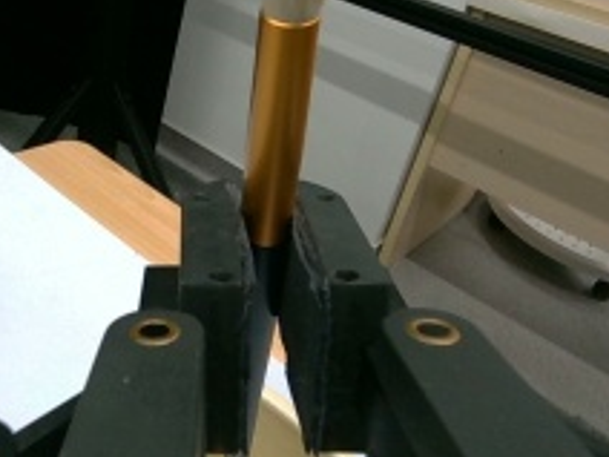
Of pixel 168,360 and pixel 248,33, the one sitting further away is pixel 248,33.
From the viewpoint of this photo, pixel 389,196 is 1.52 m away.
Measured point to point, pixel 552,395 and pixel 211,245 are 1.49 m apart.
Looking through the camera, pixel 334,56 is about 1.47 m away.
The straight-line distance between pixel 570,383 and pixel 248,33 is 1.10 m.
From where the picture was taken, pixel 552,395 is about 1.43 m away.
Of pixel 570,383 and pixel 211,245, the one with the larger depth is pixel 570,383.
